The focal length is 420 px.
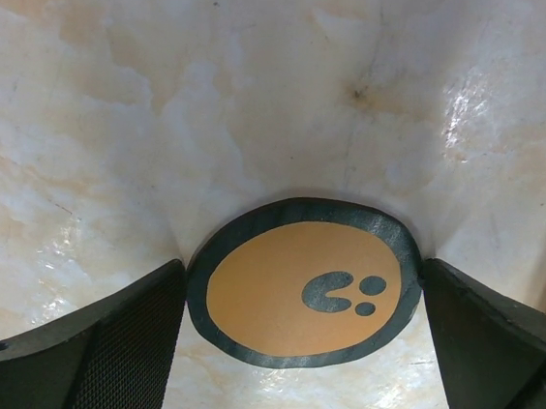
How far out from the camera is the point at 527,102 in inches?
4.40

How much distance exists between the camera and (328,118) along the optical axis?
0.393ft

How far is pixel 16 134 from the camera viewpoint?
0.13 m

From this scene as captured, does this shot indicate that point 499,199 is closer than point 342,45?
No

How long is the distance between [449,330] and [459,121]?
6.1 cm

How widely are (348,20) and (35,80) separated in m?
0.09

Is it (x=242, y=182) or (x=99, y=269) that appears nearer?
(x=242, y=182)

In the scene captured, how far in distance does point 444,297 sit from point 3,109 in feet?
0.47

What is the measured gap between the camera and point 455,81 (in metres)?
0.11

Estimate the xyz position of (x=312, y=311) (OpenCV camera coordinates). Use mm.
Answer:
(15, 41, 158)

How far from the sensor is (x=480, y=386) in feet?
0.32

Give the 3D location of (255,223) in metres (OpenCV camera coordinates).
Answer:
(-0.006, 0.006, 0.139)

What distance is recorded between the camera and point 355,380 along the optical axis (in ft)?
0.60

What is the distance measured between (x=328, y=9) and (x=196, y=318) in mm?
120

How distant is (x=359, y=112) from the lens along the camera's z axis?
0.12 m

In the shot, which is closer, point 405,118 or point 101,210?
point 405,118

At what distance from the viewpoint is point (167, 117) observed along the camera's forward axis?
0.12 m

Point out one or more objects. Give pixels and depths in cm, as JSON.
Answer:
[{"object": "coaster", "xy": [276, 297], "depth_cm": 15.5}]
